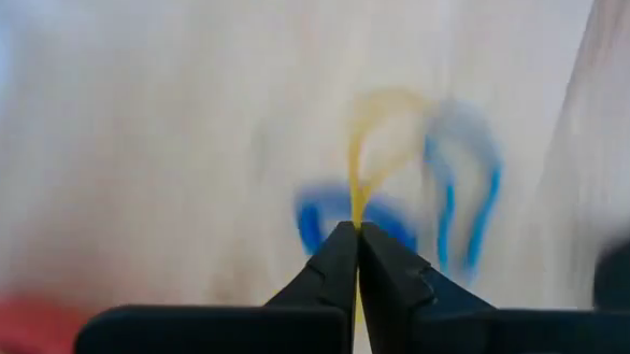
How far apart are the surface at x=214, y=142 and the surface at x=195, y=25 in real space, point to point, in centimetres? 7.6
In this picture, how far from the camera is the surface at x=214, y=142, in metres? 0.201
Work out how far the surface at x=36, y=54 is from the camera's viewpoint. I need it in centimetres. 24.8
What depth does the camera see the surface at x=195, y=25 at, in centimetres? 21.3
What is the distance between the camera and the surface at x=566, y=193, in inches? 5.9
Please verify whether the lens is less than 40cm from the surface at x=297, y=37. yep
